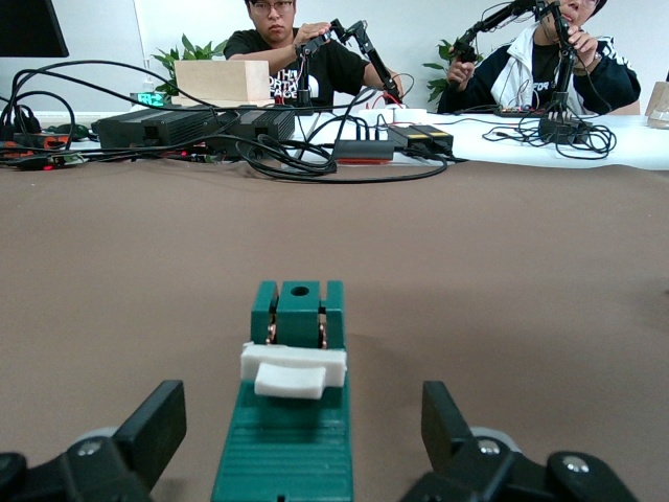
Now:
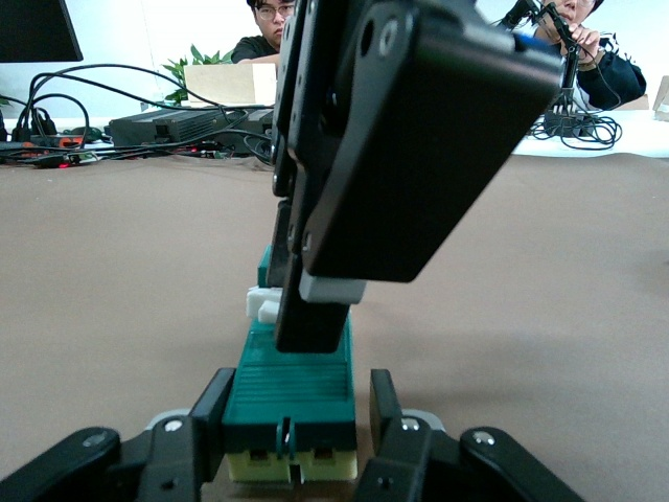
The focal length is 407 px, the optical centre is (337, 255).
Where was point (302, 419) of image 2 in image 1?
[298, 498]
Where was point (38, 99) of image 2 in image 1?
[21, 96]
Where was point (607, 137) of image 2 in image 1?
[601, 145]
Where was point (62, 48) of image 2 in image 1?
[46, 44]
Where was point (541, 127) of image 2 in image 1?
[537, 133]
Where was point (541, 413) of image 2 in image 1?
hidden
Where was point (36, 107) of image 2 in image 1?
[19, 104]
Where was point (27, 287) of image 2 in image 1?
[5, 312]
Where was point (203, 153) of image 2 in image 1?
[193, 156]
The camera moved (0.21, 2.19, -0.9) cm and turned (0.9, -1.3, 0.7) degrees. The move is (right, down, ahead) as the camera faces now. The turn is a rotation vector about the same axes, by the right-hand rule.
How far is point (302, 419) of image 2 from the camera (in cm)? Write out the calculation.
In image 1: (298, 498)
Lens distortion: small
With the camera's turn undone = (298, 498) rotated by (-0.9, 1.3, -0.7) degrees = (310, 507)
Disparity in y = 507 - 419 = 88 px
Pixels from centre = 507 - 255 = 252 px
Depth = (focal length · move down - pixels from centre · move ahead) / disparity = (407 · 2.19 - 252 · (-0.9)) / 88 = (891.33 - (-226.8)) / 88 = 1118.13 / 88 = 12.7 cm
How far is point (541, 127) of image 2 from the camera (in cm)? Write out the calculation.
In image 1: (537, 133)
Lens distortion: small
With the camera's turn undone = (537, 133) rotated by (-0.9, 1.3, -0.7) degrees = (546, 136)
Disparity in y = 136 - 127 = 9 px, too small to triangulate
Depth ≈ 84.2 cm
